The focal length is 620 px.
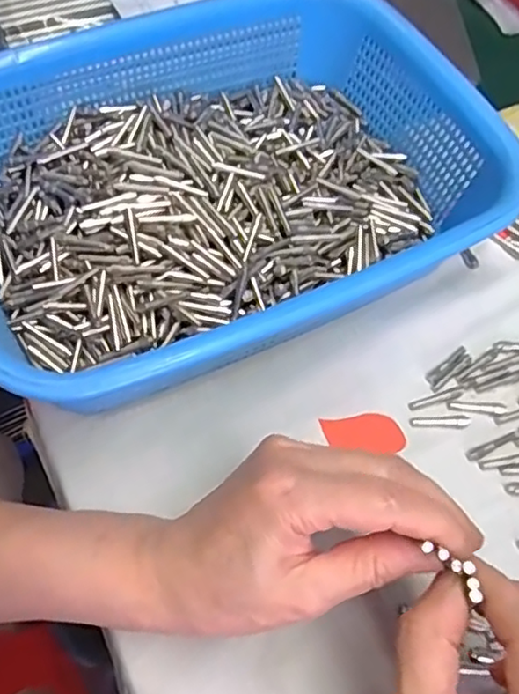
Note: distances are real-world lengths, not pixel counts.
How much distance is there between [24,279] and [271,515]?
0.618ft

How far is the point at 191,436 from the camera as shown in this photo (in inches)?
12.06

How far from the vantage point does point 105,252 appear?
12.49 inches

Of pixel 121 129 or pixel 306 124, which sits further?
pixel 306 124

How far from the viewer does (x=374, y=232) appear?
35.4 cm

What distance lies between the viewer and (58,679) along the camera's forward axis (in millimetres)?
781

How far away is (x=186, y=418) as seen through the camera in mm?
308

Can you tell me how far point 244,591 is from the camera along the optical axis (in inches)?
8.71

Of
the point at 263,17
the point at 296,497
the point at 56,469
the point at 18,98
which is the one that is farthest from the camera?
the point at 263,17

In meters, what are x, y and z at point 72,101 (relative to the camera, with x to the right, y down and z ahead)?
(-0.109, -0.143, 0.353)

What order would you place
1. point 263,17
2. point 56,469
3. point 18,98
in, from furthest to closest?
point 263,17
point 18,98
point 56,469

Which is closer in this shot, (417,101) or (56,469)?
(56,469)

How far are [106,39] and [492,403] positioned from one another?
287mm

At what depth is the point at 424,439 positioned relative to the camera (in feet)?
1.056

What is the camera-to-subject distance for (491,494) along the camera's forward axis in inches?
12.24

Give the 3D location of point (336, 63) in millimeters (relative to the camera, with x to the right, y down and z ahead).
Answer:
(50, -186, 409)

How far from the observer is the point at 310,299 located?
0.876ft

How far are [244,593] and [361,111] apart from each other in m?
0.311

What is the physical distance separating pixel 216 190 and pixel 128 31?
4.18 inches

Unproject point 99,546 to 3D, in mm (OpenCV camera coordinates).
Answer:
(-62, 77, 239)

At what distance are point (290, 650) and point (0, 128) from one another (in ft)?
1.004

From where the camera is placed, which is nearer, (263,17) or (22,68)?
(22,68)

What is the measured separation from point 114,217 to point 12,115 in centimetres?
9.4
